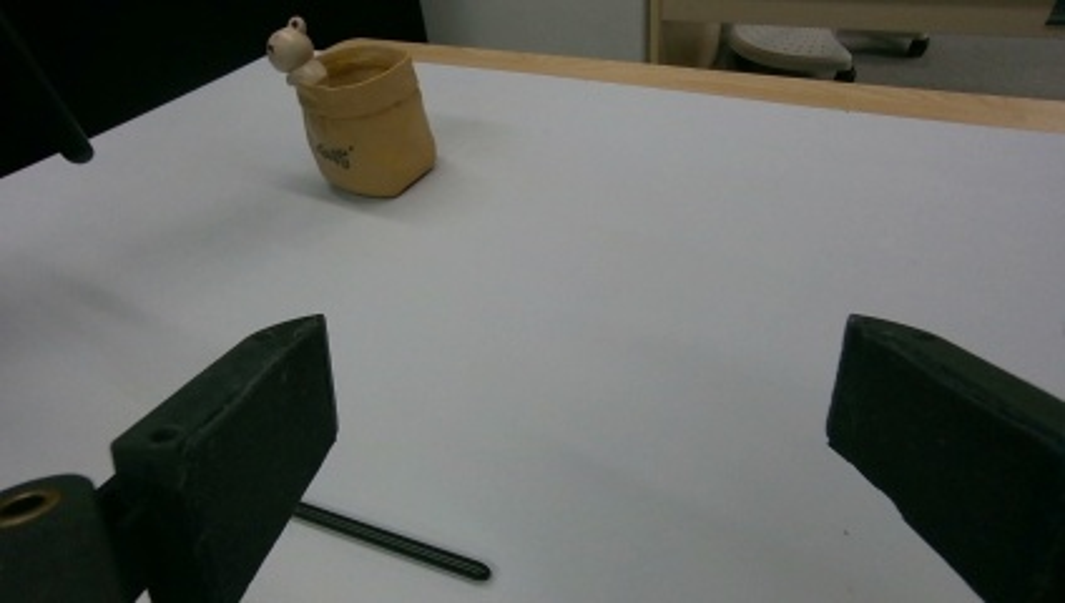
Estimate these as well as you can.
1. What's the actual width across the small tan pot?
A. 0.150 m B. 0.076 m
B
